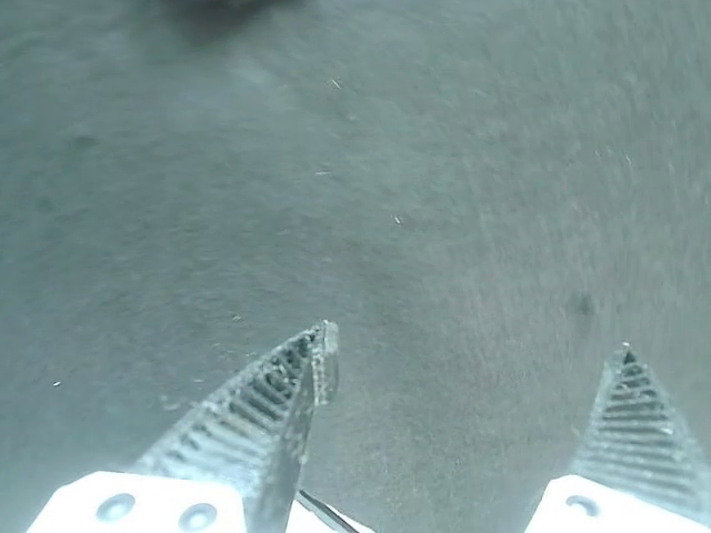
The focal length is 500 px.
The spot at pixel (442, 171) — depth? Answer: 22.0 cm
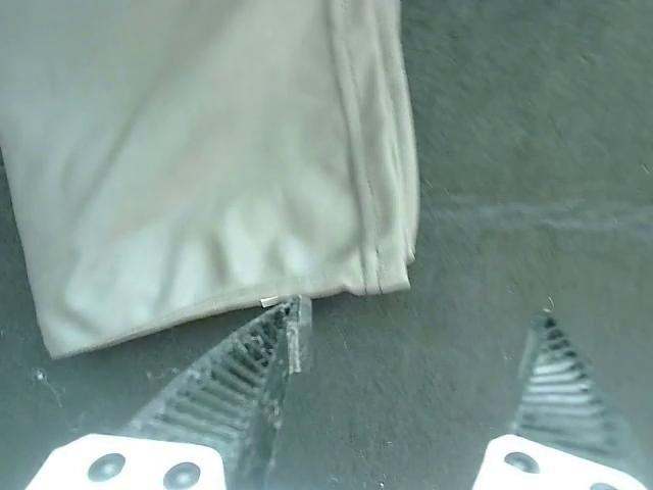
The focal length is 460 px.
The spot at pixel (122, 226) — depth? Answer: 20.5 cm
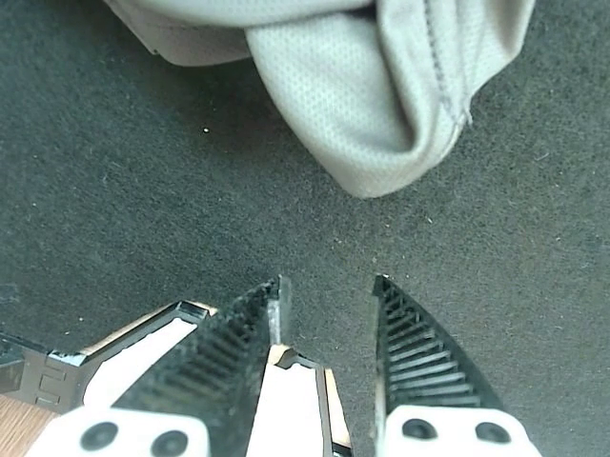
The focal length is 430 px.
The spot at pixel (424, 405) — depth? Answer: 8.4 cm
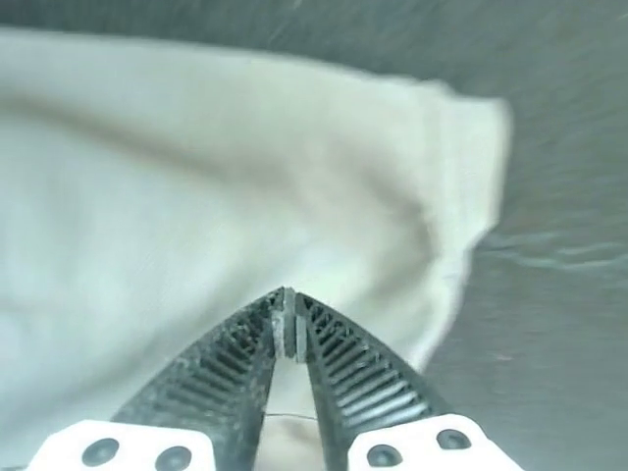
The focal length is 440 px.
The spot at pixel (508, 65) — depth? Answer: 15.1 cm
